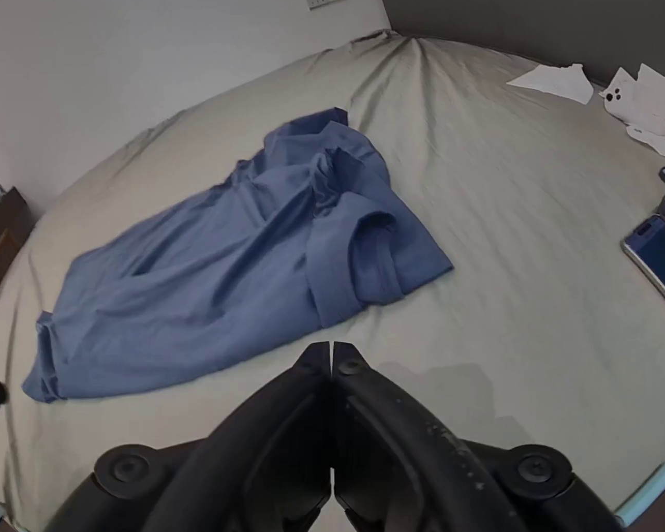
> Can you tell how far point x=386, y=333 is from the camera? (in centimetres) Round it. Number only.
23
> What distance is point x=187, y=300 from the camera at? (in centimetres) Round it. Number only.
32
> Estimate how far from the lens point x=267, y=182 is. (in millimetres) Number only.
394
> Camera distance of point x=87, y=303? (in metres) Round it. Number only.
0.38
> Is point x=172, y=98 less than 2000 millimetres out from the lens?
Yes
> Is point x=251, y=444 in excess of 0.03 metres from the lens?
Yes
